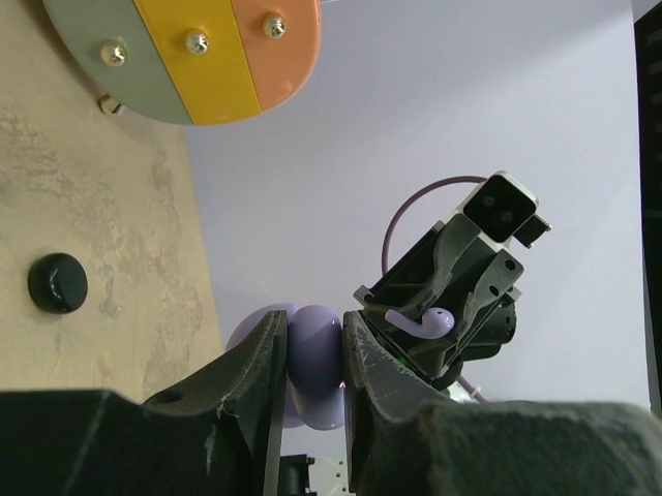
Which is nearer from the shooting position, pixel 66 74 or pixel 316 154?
pixel 66 74

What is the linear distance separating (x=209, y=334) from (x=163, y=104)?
0.408 metres

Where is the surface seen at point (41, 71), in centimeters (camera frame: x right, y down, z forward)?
(-26.1, -16.0, 35.3)

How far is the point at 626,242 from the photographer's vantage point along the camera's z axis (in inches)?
33.51

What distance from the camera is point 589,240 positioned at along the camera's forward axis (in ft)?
2.773

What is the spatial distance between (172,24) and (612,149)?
2.850ft

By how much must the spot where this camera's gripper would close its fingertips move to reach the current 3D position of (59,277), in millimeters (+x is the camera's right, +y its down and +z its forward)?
(-204, -5, 157)

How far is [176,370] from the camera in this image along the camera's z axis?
1.764 feet

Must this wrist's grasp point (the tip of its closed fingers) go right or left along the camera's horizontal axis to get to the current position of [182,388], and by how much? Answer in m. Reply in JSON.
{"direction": "left", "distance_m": 0.022}

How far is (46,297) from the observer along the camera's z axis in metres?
0.297

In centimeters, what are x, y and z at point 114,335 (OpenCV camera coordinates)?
(-22.3, 8.4, 40.1)

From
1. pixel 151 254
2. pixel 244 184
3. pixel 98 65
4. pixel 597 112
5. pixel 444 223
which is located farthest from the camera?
pixel 597 112

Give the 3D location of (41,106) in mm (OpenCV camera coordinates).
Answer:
(-256, -126, 345)

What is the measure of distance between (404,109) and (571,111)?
0.351 metres

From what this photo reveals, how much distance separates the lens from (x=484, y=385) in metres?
0.846

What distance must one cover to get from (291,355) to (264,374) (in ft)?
0.144

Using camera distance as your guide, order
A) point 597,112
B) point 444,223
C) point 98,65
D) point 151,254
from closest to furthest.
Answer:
point 444,223
point 98,65
point 151,254
point 597,112

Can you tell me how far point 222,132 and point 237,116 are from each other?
323 millimetres

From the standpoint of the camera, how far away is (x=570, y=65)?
813 mm

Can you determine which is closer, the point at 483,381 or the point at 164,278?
the point at 164,278

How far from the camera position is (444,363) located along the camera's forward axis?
24.2 centimetres

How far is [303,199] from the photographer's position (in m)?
0.785

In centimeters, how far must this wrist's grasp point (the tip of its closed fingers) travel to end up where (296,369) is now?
2.0

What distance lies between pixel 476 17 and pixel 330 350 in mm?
870

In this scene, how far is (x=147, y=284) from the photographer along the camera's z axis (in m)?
0.493

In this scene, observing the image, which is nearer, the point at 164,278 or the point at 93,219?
the point at 93,219

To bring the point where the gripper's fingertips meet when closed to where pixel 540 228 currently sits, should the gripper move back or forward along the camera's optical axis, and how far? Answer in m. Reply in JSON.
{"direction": "forward", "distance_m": 0.154}
